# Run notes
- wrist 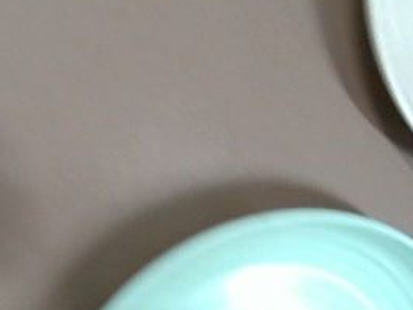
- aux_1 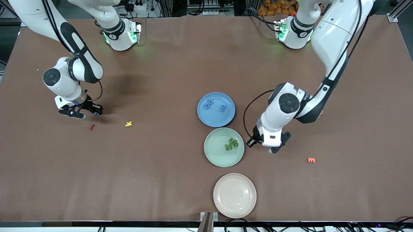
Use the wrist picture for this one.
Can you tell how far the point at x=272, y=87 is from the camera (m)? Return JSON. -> {"value_m": 0.253}
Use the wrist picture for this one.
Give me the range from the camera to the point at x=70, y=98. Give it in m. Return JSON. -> {"value_m": 0.228}
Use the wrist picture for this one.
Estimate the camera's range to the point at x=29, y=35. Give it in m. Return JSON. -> {"value_m": 0.220}
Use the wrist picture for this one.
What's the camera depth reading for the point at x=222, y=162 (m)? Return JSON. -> {"value_m": 0.251}
